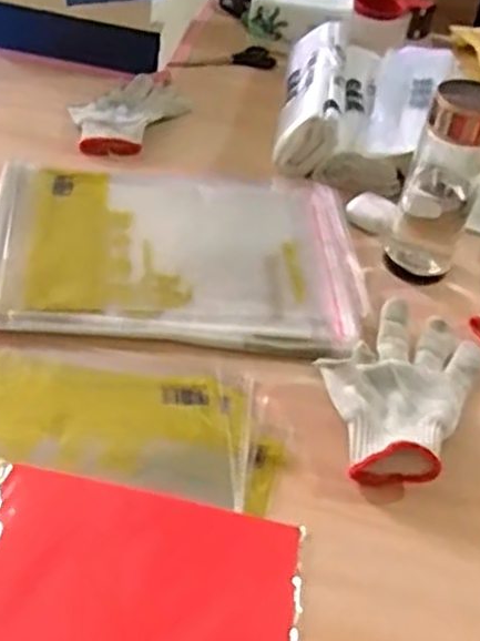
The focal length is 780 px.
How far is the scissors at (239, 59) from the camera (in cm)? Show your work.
Edge pixels: (170, 62), (276, 65)
True size across the view ≈ 15.1 cm
Size in the image = √((276 − 170)² + (65 − 62)²) = 106 px
Depth = focal length × true size ÷ size in the image = 780 × 15.1 ÷ 106 = 111.1 cm
